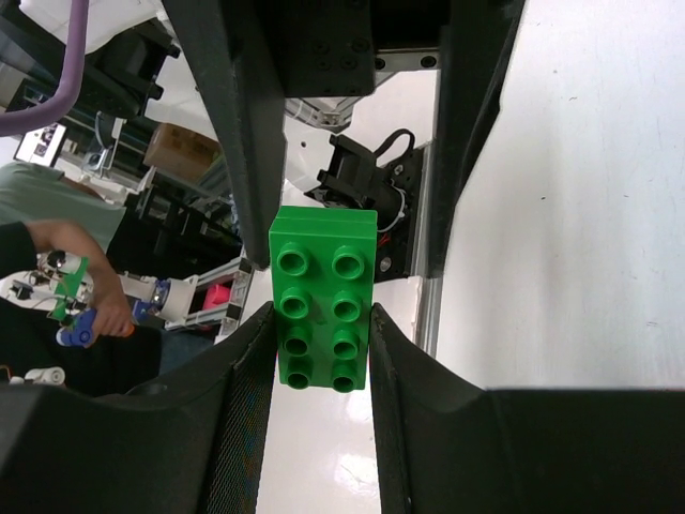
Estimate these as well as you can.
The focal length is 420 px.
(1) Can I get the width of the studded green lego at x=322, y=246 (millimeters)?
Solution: 30 mm
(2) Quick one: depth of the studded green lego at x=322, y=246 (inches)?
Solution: 4.8 in
